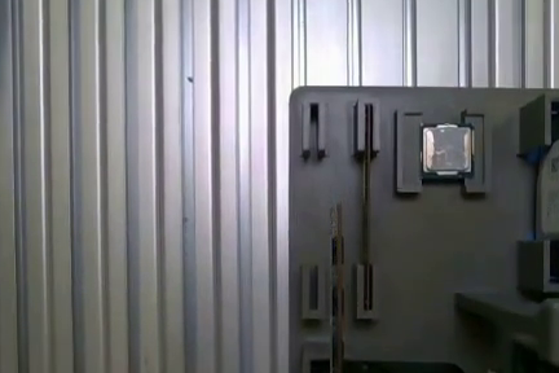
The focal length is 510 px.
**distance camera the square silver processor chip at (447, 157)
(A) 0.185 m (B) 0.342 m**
(B) 0.342 m

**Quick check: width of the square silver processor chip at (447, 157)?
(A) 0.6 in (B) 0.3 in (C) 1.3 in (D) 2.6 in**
(C) 1.3 in

